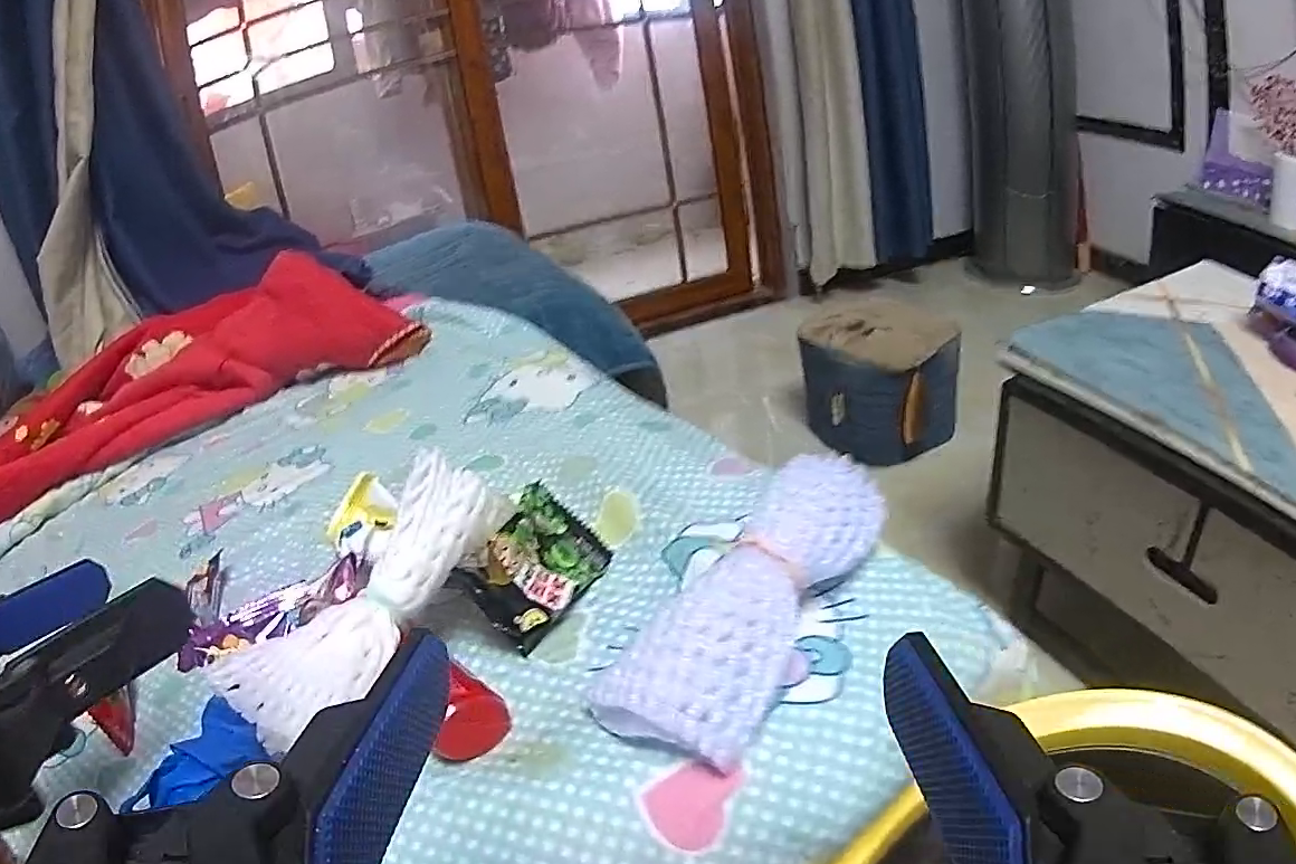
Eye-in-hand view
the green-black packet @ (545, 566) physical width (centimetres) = 4.5
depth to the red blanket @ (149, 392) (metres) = 0.534
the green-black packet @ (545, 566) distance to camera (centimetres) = 29.4
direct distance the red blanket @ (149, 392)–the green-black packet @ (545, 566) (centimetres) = 53.2
